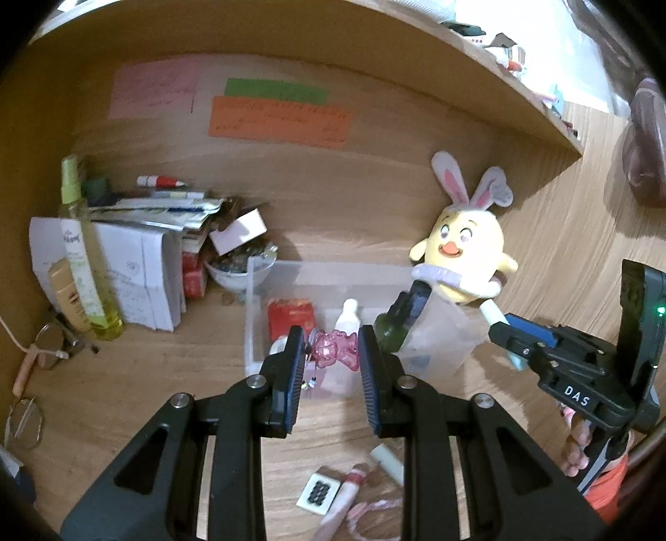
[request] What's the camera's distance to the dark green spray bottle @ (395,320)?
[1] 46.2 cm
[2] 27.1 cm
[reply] 2
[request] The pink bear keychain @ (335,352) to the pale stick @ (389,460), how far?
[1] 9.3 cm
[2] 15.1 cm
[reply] 2
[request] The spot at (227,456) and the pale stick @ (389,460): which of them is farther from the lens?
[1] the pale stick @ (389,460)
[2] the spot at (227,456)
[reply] 1
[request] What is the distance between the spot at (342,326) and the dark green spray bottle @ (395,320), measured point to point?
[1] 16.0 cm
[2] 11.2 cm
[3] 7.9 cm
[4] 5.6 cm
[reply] 3
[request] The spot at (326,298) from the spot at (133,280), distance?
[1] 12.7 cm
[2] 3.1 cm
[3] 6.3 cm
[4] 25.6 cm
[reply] 4
